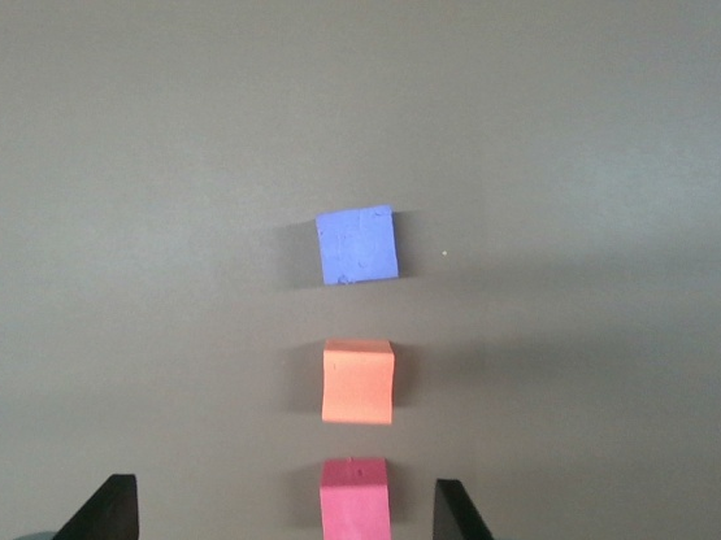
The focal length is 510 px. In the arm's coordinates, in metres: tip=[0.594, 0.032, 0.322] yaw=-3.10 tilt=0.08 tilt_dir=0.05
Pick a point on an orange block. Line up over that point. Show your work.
Orange block: at (359, 366)
Where the gripper would land: (330, 361)
Offset right in the image: about 0.024 m
Offset up in the image: about -0.005 m
Image right, in the arm's axes = (cos(yaw), sin(yaw)) = (cos(-3.10), sin(-3.10)) = (-0.999, -0.042)
Image up, in the arm's axes = (-sin(yaw), cos(yaw)) = (0.042, -0.999)
Move = offset right * image right + offset up * image up = 0.024 * (-0.999, -0.042) + (-0.005) * (0.042, -0.999) = (-0.024, 0.004) m
Goal = tip + move = (0.594, 0.032) + (-0.024, 0.004) = (0.570, 0.036) m
Length of the move = sqrt((-0.024)^2 + 0.004^2) = 0.024 m
Lined up already (within 0.02 m)? 0.024 >= 0.02, so no
